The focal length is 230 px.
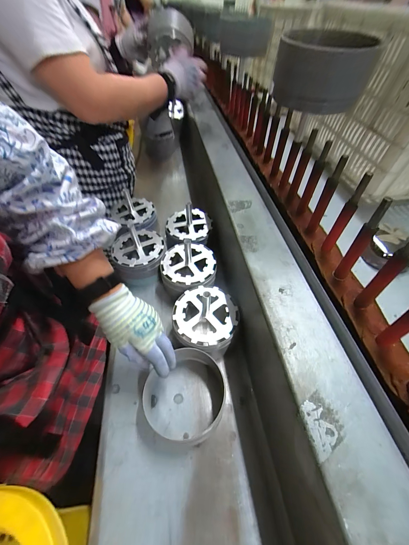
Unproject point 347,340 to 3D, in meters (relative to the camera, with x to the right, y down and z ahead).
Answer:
(0.184, 0.087, 0.293)

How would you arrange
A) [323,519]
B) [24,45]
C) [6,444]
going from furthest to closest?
[24,45] > [6,444] > [323,519]

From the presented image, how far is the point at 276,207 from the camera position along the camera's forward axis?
0.462 metres

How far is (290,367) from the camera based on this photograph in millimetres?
279

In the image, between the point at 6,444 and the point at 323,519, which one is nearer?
the point at 323,519

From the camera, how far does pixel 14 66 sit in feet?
1.547

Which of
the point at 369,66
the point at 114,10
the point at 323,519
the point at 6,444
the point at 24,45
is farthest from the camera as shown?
the point at 114,10

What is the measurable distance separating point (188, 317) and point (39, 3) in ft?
1.962

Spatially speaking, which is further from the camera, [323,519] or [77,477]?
[77,477]

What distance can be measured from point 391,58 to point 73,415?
3.072 feet

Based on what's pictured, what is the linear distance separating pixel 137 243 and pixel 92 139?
0.318 meters

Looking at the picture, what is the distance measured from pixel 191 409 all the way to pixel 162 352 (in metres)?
0.140

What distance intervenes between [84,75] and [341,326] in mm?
632

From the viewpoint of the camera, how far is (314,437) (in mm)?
234

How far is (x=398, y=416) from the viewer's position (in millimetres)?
237

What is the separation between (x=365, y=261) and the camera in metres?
0.390

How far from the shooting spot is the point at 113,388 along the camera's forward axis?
43.3 centimetres

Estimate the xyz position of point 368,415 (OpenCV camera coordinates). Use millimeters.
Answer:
(178, 155, 247)

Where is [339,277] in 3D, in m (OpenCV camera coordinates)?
(0.199, 0.007, 0.335)

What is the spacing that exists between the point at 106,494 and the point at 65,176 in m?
0.464

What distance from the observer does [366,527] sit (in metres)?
0.193

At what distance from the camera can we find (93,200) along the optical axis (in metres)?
0.311
